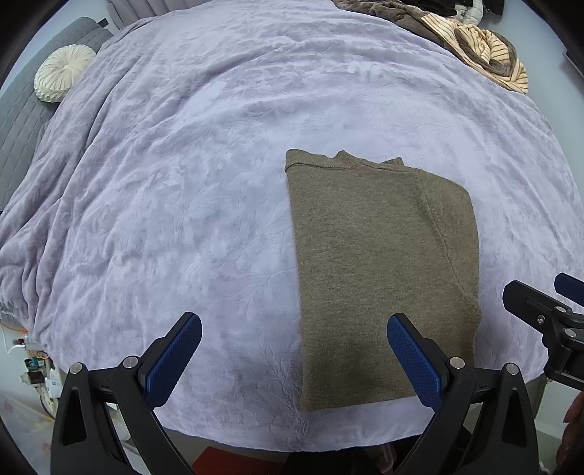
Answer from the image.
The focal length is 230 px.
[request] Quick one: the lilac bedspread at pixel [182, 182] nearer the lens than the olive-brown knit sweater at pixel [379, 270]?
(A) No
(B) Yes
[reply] A
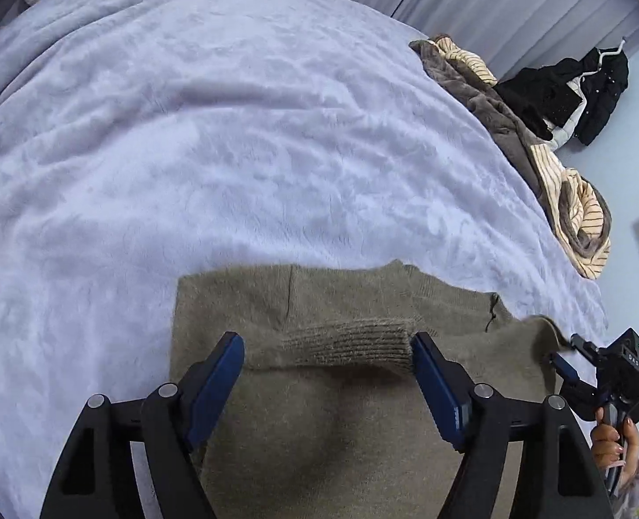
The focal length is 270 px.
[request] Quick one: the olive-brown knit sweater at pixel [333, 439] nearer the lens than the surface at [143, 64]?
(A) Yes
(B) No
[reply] A
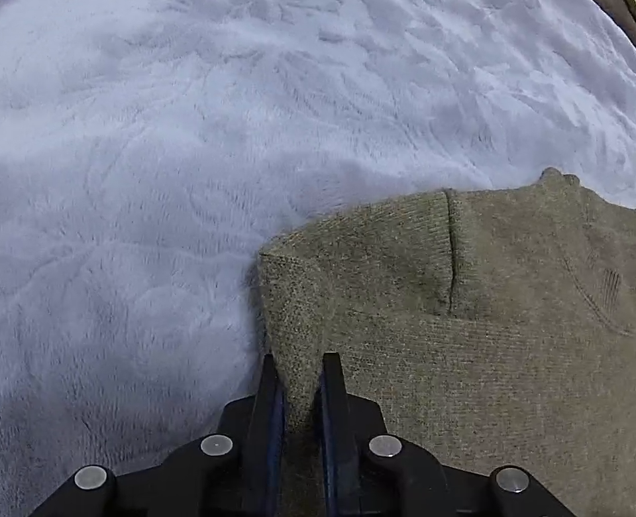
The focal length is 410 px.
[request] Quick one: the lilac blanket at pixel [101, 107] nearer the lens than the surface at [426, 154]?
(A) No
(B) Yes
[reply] B
